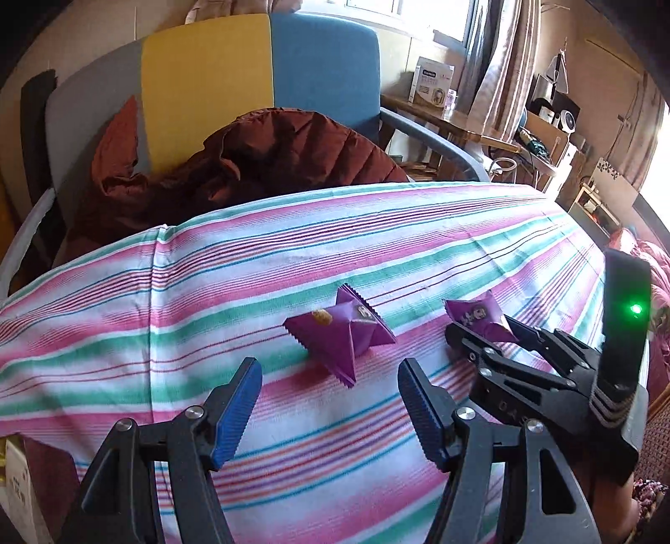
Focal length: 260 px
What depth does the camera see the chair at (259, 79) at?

Approximately 51.4 cm.

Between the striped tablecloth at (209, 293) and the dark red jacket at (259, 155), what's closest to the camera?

The striped tablecloth.

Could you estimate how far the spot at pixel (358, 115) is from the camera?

Approximately 70.0 cm.

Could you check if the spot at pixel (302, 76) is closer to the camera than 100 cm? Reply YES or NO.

YES.

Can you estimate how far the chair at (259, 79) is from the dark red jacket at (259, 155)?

Approximately 39.3 cm.

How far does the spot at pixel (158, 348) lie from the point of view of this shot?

Approximately 15.7 cm.

